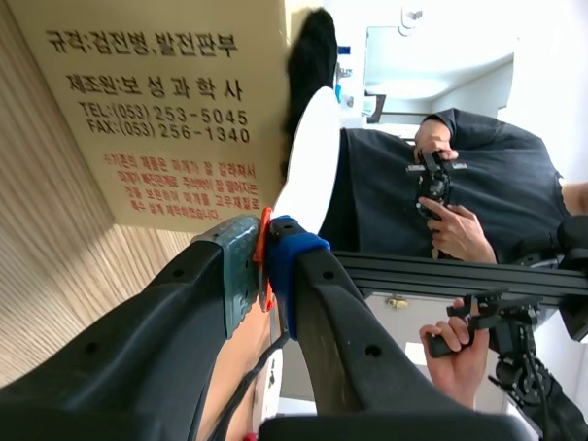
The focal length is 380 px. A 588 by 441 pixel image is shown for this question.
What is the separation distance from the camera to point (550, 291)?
0.751 m

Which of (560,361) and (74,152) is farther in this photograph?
(560,361)

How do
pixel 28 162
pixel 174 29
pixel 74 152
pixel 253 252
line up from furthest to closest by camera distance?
pixel 74 152 > pixel 28 162 > pixel 174 29 > pixel 253 252

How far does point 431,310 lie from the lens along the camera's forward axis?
2.692m

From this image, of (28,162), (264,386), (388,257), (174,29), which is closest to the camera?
(174,29)

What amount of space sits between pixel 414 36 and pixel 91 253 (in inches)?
103.83

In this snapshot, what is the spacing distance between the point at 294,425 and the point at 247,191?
0.135 m

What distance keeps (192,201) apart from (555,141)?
8.874ft

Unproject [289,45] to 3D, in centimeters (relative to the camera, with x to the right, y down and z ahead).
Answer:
(-0.2, -5.8, 12.6)

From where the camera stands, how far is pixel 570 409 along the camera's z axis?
0.548 meters

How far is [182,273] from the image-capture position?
81 millimetres

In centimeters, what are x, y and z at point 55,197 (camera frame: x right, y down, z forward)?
(-10.2, -1.0, 16.3)

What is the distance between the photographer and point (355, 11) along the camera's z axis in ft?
7.786

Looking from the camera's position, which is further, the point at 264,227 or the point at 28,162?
the point at 28,162

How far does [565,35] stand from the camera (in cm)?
216.4

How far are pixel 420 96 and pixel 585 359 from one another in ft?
6.687

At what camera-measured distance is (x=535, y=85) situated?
224.5 cm

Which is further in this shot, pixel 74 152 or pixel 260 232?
pixel 74 152

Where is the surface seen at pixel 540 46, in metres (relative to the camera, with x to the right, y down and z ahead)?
(1.462, -1.034, 2.201)

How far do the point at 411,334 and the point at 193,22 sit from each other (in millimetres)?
2848

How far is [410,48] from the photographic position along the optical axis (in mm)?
2477

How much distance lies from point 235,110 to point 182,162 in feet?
0.127

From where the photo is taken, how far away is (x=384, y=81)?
2.811 m
